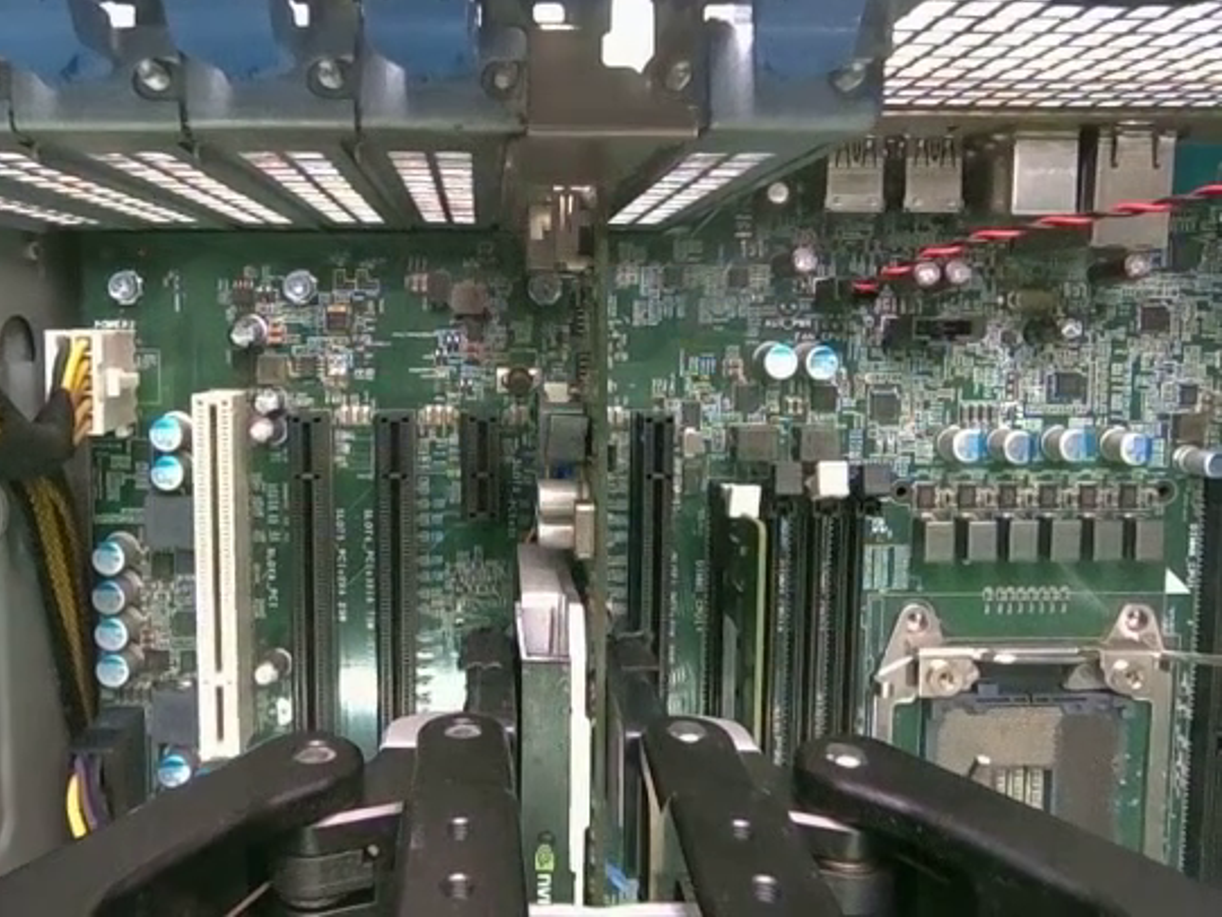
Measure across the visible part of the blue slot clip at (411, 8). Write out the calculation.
Physical span ~ 1.1 cm
Edges: (364, 10), (474, 7)
Span in the image = sqrt((474 - 364)**2 + (10 - 7)**2) = 110 px
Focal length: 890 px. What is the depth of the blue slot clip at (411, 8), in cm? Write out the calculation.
Distance = focal length * physical span / span in the image = 890 * 1.1 / 110 = 8.9 cm
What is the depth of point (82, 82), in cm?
10.2
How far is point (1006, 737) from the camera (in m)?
0.22
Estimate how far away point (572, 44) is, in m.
0.10
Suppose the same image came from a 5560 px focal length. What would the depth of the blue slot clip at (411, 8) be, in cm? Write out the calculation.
Distance = focal length * physical span / span in the image = 5560 * 1.1 / 110 = 55.6 cm
